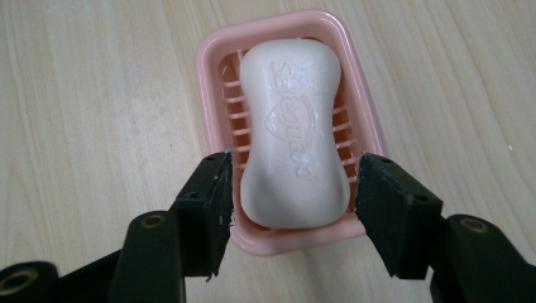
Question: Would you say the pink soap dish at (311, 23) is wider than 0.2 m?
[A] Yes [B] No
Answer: [B]

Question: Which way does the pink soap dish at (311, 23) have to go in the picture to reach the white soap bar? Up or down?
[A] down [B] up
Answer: [A]

